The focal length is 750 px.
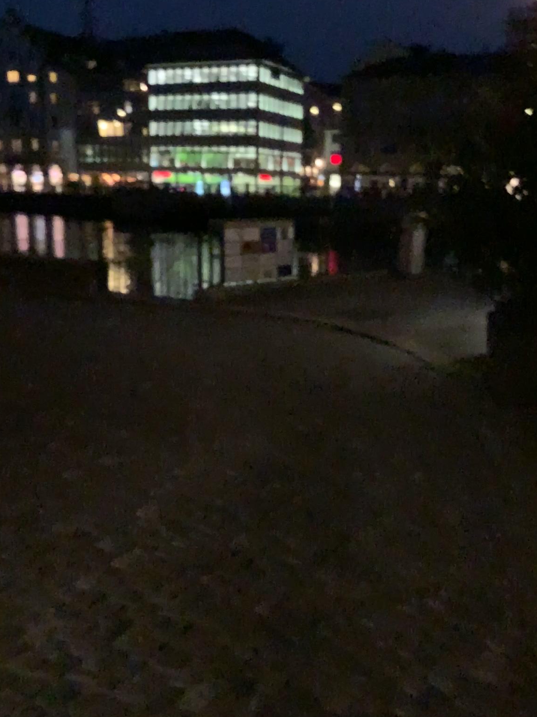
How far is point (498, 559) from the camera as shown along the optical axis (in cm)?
287

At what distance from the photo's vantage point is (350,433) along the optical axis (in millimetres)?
4399

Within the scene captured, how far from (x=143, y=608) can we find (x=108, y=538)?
574 millimetres

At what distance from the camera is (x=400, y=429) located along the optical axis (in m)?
4.49

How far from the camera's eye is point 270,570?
276cm

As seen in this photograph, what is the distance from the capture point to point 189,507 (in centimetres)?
332

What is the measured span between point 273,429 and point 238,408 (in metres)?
0.50

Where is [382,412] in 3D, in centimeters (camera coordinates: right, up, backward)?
(74, -35, -485)

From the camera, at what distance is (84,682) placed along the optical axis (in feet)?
6.85

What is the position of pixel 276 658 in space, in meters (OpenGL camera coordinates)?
(0.03, -0.89, -2.22)

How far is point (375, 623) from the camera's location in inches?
95.0

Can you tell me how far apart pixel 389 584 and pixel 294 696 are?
734 millimetres

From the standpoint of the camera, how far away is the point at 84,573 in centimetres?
270

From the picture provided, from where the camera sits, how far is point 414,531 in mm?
3118

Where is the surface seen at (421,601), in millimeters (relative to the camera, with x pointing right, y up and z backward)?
(524, -836, -2550)
